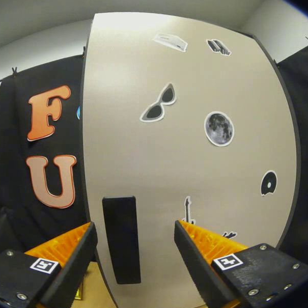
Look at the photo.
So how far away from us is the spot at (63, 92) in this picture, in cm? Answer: It's 71.5 cm away.
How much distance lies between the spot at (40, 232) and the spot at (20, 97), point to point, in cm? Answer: I get 91.0 cm.
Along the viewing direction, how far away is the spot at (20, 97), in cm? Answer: The camera is 69.5 cm from the spot at (20, 97).
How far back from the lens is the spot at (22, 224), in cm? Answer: About 62.3 cm.
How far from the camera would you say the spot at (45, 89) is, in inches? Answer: The camera is 28.0 in from the spot at (45, 89).
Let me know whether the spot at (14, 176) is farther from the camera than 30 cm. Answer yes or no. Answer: Yes.
